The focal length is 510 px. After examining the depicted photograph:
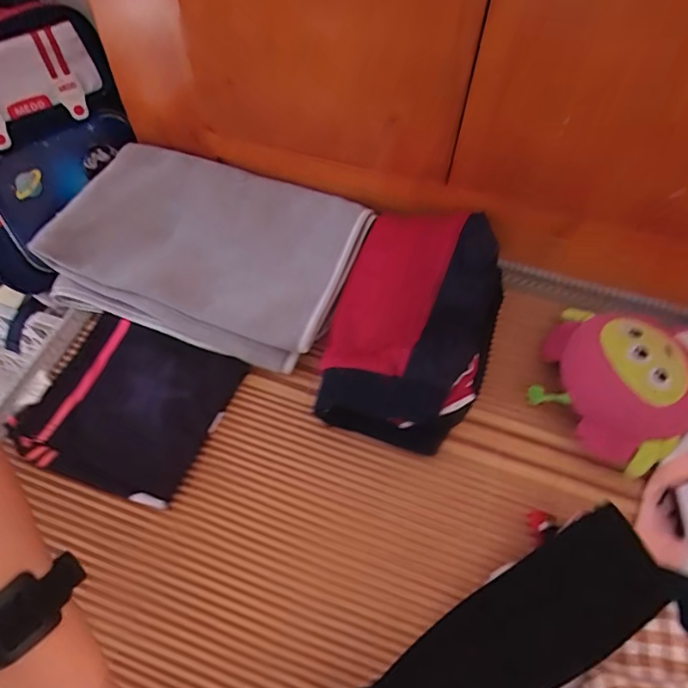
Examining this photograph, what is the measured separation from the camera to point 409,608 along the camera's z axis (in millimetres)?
484

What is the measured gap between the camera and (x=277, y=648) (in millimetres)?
470

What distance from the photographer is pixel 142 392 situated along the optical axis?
22.63 inches

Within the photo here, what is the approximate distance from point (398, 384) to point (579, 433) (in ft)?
0.669

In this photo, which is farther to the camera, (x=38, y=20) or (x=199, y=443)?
(x=38, y=20)

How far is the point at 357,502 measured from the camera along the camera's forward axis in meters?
0.537

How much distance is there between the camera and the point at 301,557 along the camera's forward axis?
1.678 ft

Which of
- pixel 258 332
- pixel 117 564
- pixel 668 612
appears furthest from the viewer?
pixel 258 332

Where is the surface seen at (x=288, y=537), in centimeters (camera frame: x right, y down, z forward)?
(-5.7, 19.7, 52.2)

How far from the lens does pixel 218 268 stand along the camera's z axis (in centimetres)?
65.4

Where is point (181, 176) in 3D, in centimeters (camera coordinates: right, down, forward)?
(-22.7, -23.3, 71.2)

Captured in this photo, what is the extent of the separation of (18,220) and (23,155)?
9.4 centimetres

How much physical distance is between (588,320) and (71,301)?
616mm

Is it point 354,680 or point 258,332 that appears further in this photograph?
point 258,332

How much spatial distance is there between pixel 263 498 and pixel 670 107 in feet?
1.697

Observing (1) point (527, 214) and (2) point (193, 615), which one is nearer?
(2) point (193, 615)

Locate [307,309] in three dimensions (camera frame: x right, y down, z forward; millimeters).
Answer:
(-42, -40, 588)

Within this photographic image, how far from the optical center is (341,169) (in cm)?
64.4

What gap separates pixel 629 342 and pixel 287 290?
14.75 inches

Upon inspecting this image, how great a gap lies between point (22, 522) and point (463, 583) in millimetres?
387

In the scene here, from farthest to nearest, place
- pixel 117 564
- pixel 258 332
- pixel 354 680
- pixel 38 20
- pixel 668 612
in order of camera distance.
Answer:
1. pixel 38 20
2. pixel 258 332
3. pixel 117 564
4. pixel 354 680
5. pixel 668 612

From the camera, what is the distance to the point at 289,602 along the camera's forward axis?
0.489 metres

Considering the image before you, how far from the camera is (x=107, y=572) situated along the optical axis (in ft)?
1.628
